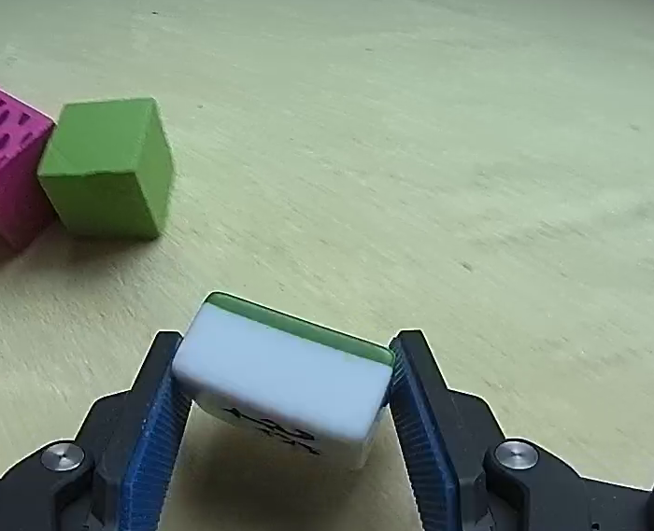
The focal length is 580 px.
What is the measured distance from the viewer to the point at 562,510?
2.66 inches

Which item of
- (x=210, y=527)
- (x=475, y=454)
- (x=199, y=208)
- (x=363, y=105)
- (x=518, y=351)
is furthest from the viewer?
(x=363, y=105)

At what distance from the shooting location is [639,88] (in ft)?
0.65

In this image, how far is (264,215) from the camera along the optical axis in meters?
0.16

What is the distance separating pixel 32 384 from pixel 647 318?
16.6cm

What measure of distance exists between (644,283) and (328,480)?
0.10 meters

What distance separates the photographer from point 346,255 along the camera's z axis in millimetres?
157

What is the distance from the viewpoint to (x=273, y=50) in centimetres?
20.7

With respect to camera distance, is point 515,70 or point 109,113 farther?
point 515,70

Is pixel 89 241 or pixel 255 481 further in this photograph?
pixel 89 241

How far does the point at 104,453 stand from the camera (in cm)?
7.7

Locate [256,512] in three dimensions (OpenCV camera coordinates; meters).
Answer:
(-0.015, 0.055, 0.118)

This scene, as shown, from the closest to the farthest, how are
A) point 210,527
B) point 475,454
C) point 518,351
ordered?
point 475,454
point 210,527
point 518,351

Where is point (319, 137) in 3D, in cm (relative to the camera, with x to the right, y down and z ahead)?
(-0.2, -4.1, 18.1)

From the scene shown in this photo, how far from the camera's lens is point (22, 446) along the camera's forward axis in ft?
0.41

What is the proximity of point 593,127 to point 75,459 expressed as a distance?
186 mm

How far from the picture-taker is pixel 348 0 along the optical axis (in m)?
0.23

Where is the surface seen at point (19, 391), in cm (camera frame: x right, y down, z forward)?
(-7.9, 3.5, 13.2)

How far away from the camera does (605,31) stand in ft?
0.71

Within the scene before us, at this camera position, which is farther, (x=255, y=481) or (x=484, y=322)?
(x=484, y=322)

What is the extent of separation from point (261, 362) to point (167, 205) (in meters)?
0.08

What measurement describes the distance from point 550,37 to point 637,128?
5.8 centimetres

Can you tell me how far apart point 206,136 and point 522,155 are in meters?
0.10
